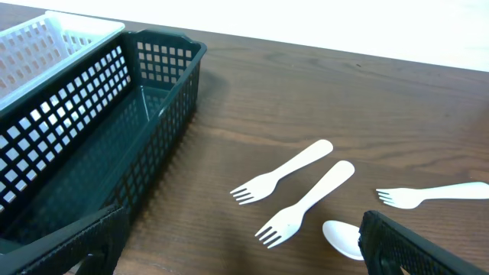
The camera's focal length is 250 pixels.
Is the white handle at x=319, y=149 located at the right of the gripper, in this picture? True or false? True.
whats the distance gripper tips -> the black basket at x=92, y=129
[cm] 28.6 centimeters.
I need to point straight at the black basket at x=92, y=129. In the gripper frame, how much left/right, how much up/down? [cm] 18.8 centimeters left; 4.8 centimeters down.
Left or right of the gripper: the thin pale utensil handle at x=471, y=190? Right.
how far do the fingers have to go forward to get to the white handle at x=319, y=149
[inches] 8.7 inches.
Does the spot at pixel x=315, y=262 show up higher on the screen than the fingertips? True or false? False.
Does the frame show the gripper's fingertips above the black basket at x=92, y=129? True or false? False.
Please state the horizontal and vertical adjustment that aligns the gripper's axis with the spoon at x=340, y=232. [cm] 9.7 centimeters right; 11.9 centimeters down.
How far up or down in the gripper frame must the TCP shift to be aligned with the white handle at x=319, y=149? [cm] 8.1 centimeters down.
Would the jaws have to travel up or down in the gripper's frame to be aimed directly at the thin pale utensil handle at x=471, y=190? Down.
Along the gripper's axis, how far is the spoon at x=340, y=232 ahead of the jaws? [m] 0.113 meters.
